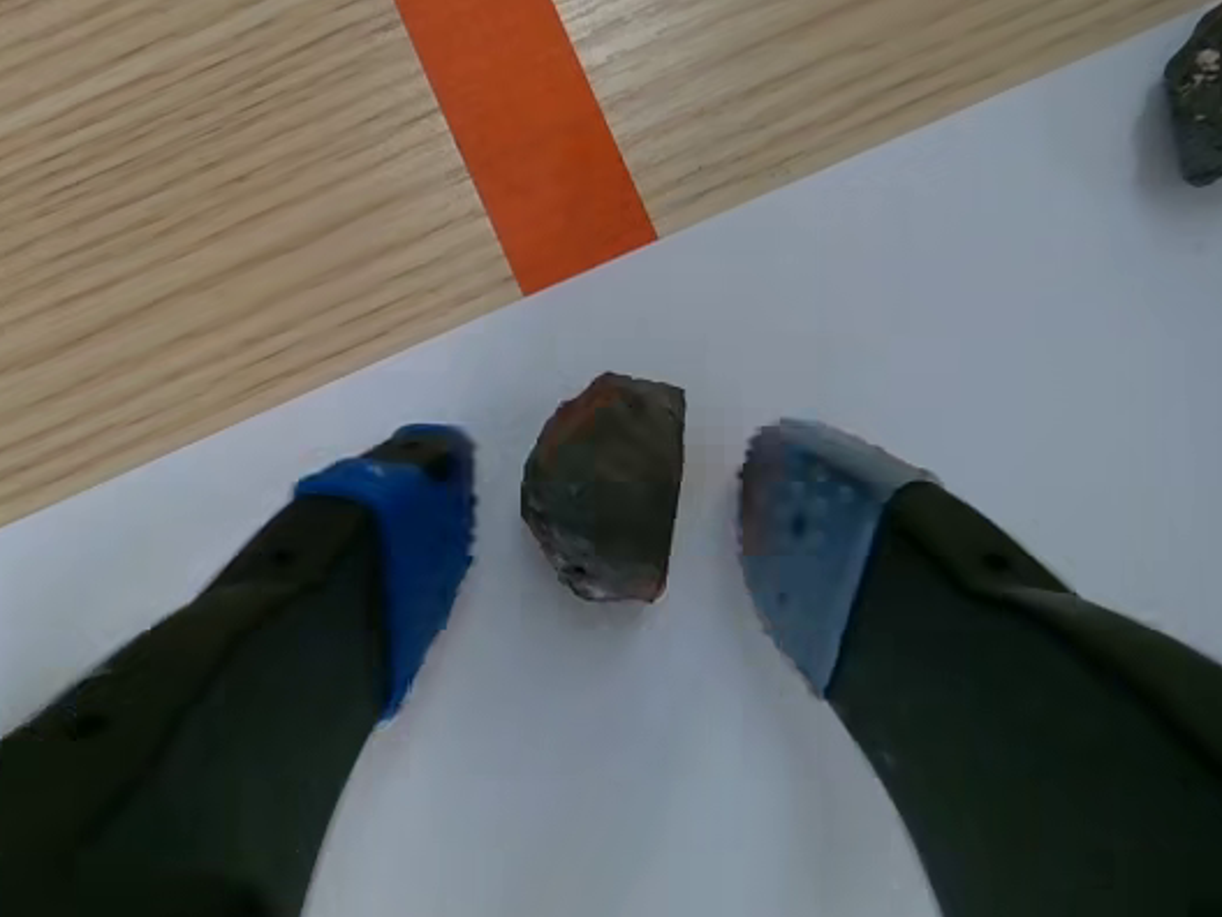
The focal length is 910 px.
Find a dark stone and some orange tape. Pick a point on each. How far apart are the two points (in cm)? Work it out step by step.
Dark stone: at (602, 487), depth ≈ 11.2 cm
Orange tape: at (498, 86), depth ≈ 12.4 cm
Gap in the image plane ≈ 5.6 cm
Depth gap = 12.4 - 11.2 = 1.2 cm
Straight-line distance = √(gap in the image plane² + depth gap²) = √(5.6² + 1.2²) = 5.7 cm
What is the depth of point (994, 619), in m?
0.084
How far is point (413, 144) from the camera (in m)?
0.124
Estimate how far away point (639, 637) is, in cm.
12.1
